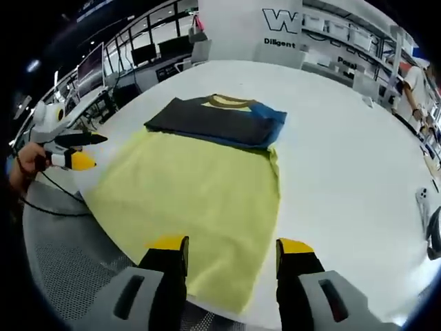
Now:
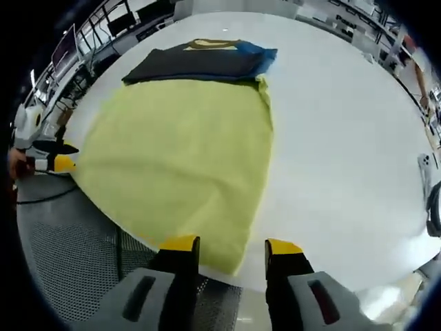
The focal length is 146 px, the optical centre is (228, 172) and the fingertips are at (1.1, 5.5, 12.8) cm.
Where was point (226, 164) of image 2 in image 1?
[238, 227]
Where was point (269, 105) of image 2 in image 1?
[278, 175]
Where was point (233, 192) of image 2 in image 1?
[243, 251]
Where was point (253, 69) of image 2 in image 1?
[265, 138]
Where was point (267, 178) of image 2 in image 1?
[272, 239]
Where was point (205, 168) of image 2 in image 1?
[219, 229]
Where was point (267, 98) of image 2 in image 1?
[276, 169]
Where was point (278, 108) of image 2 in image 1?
[286, 169]
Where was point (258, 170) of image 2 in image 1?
[265, 233]
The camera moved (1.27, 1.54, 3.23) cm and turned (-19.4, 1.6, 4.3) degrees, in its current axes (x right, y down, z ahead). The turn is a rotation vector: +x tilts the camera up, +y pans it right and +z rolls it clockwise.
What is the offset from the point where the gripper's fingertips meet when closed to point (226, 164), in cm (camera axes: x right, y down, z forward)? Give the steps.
Match in image 1: (238, 227)
Lens distortion: too large to triangulate
Depth ≈ 15.1 cm
Right of the camera = (x − centre x) × depth / focal length = (226 − 228) × 15.1 / 146 = -0.2 cm
Down from the camera = (y − centre y) × depth / focal length = (164 − 172) × 15.1 / 146 = -0.8 cm
Offset = (right, down, depth) − fingertips = (-0.2, -0.8, 15.1) − (1.1, 5.5, 12.8) = (-1.3, -6.3, 2.3) cm
Is that point where the fingertips would close? no
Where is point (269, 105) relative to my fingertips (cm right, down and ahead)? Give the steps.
Match in image 1: (278, 175)
Lens distortion: too large to triangulate
Depth ≈ 16.5 cm
Right of the camera ≈ 5.2 cm
Down from the camera ≈ -8.5 cm
Offset = (right, down, depth) − fingertips = (5.2, -8.5, 16.5) − (1.1, 5.5, 12.8) = (4.1, -14.0, 3.7) cm
Is that point where the fingertips would close? no
